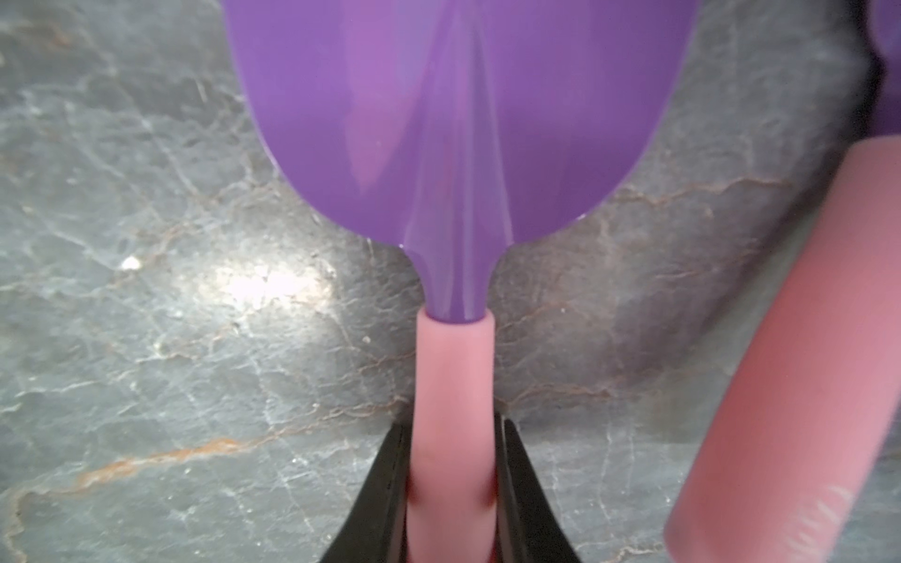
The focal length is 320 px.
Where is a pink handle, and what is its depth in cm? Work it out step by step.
Position in the image: (452, 505)
Edge pixels: (412, 436), (494, 437)
Apparent size = √((494 - 412)² + (437 - 436)²) = 82 px
Real size ≈ 1.9 cm
Distance from the camera = focal length · real size / apparent size = 320 · 1.9 / 82 = 7.4 cm
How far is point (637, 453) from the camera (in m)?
0.106
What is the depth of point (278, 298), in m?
0.076
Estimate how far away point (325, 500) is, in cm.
10.7
